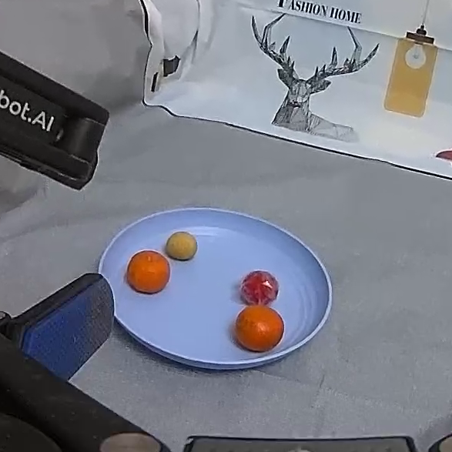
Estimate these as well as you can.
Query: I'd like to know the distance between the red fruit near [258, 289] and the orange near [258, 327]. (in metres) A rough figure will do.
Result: Roughly 0.05 m
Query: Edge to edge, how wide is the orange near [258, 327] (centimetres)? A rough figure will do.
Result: Roughly 4 cm
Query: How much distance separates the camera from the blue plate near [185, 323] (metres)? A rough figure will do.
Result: Roughly 0.45 m
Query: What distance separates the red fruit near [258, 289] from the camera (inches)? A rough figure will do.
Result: Roughly 19 in
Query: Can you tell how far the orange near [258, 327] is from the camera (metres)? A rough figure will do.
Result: Roughly 0.43 m
